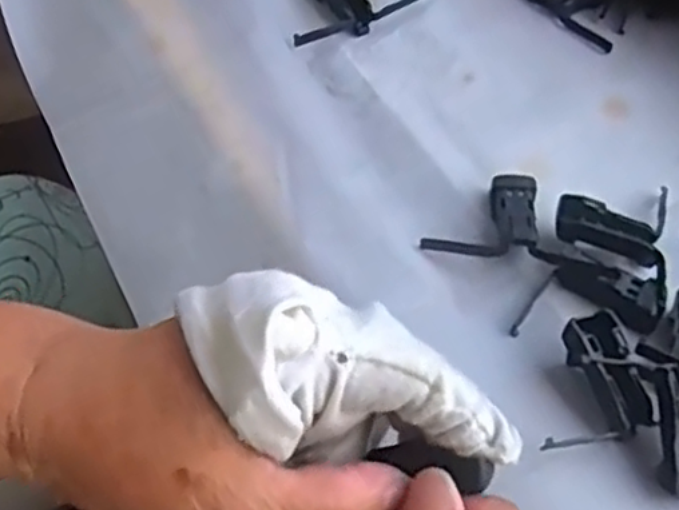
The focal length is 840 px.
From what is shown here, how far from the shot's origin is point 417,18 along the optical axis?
0.464 meters

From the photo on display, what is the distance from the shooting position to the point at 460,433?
24.0 centimetres

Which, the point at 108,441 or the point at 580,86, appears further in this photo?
the point at 580,86

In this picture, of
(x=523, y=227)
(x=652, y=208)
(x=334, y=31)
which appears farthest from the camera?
(x=334, y=31)

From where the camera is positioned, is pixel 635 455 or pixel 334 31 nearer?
pixel 635 455

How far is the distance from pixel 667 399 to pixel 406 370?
14.3 centimetres

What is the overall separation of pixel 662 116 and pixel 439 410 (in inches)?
10.72

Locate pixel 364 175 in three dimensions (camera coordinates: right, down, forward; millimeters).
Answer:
(12, -38, 401)

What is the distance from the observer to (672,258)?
1.246 ft

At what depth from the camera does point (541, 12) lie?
48.1 cm

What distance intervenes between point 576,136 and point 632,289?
3.84 inches

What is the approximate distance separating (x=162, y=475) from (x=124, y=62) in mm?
267

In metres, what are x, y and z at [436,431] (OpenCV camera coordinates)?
(0.027, 0.049, 0.242)

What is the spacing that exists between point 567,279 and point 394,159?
0.100 metres

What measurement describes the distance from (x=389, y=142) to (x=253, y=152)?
2.87 inches

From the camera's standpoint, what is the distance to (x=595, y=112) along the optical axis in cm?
43.8

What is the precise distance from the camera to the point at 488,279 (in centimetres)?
37.5

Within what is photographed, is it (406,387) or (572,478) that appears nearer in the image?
(406,387)

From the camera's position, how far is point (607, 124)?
1.424 feet

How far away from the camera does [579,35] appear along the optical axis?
18.68 inches

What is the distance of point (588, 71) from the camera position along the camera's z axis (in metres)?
0.459

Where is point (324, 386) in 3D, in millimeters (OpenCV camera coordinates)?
(-4, 35, 227)

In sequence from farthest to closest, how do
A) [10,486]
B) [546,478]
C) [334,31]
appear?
[10,486]
[334,31]
[546,478]
